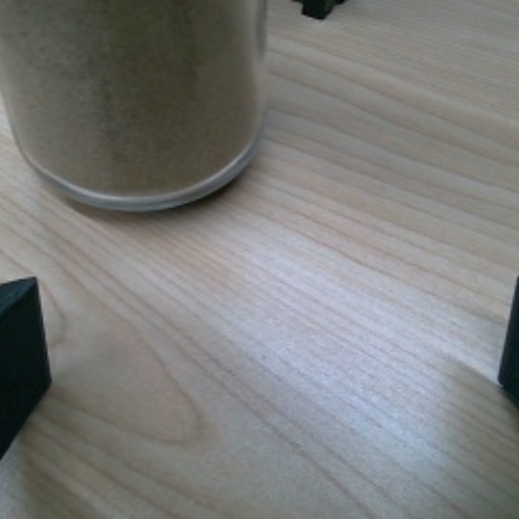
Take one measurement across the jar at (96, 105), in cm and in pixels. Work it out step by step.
True size: about 7.2 cm
Opposite edges: (5, 105), (262, 105)
Apparent size = 262 - 5 = 257 px
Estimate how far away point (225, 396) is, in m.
0.114
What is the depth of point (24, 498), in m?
0.084
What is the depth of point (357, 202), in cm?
15.0
